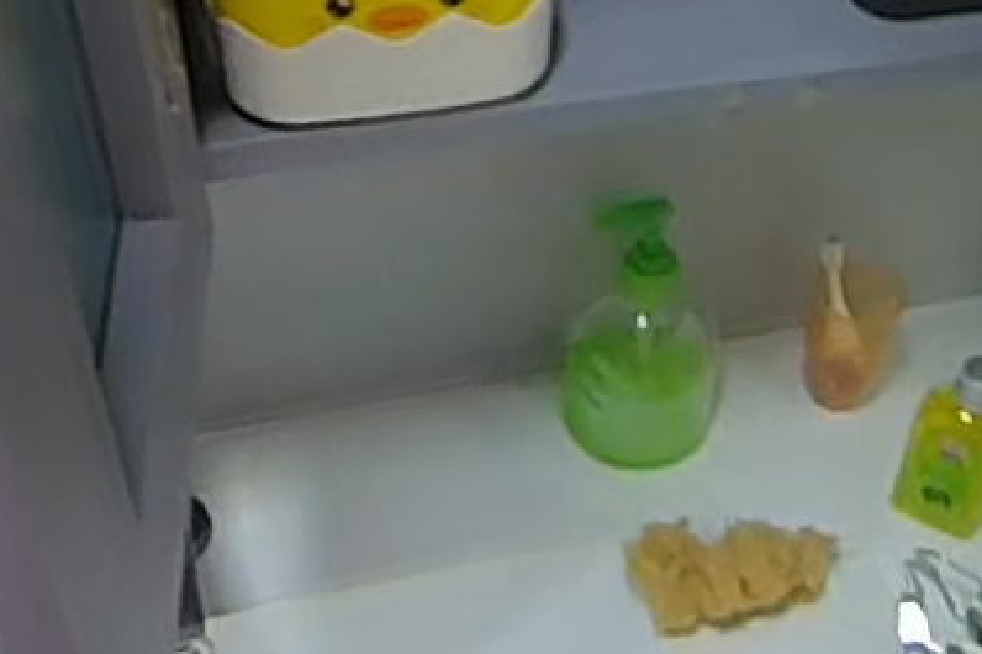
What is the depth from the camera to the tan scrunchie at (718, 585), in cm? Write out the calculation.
Opposite edges: (625, 562), (837, 562)
Actual span across the view ≈ 11.1 cm
Span in the image = 837 - 625 = 212 px
Focal length ≈ 1470 px
Distance = focal length · actual span / span in the image = 1470 · 11.1 / 212 = 77.0 cm
